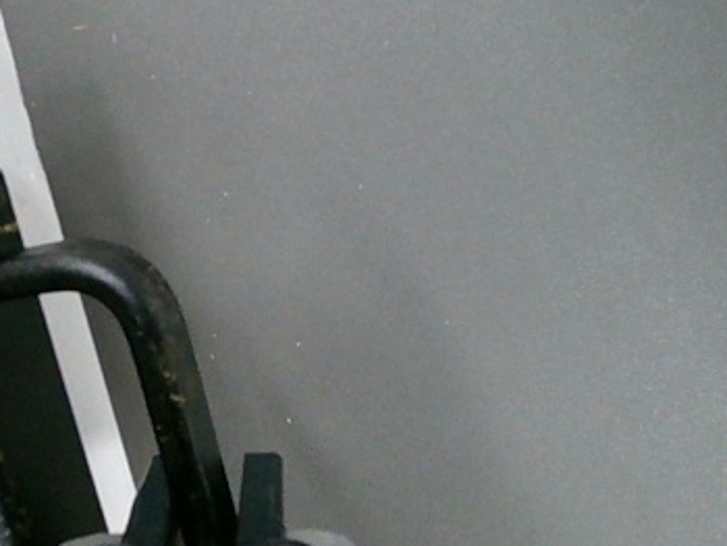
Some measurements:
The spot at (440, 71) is zero centimetres above the floor.
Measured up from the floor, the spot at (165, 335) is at eighteen centimetres.
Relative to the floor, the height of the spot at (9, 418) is eighteen centimetres.
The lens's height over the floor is thirty centimetres.
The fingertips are fifteen centimetres off the floor.
